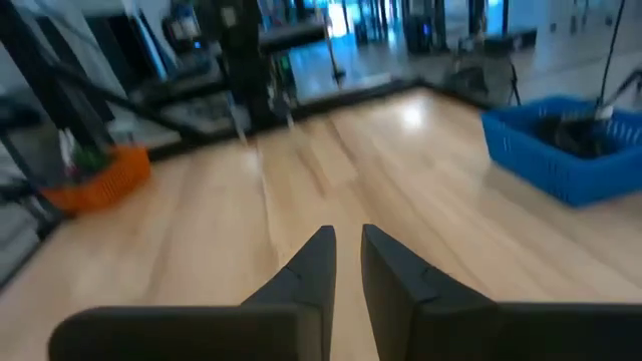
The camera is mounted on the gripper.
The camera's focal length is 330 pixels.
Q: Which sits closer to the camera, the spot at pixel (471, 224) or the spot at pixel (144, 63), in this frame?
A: the spot at pixel (471, 224)
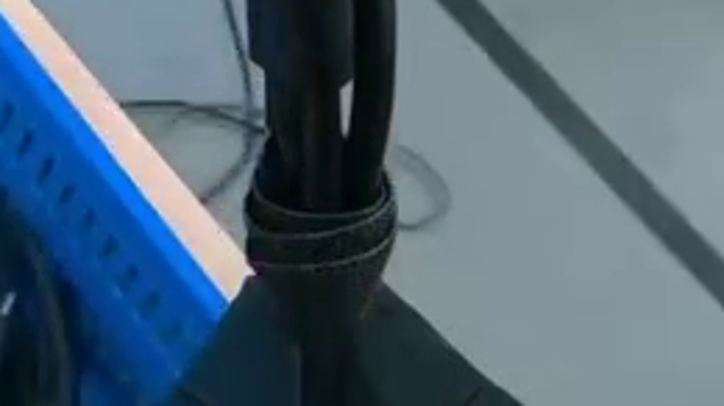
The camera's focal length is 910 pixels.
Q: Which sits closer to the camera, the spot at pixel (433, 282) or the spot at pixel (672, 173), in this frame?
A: the spot at pixel (433, 282)
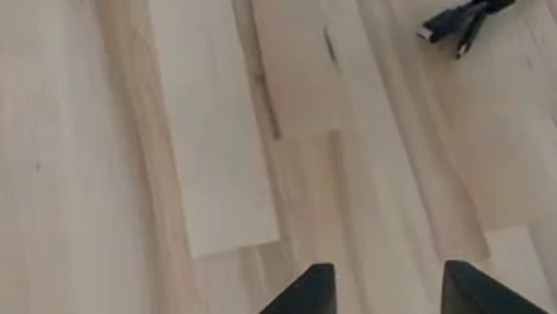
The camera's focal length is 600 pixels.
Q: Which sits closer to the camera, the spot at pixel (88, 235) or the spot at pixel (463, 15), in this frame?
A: the spot at pixel (88, 235)
